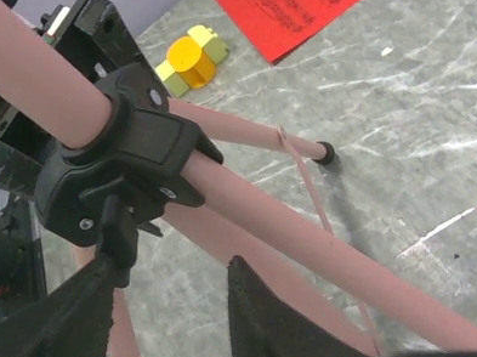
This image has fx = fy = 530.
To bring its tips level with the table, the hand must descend twenty-six centimetres.
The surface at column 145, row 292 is zero centimetres above the table.
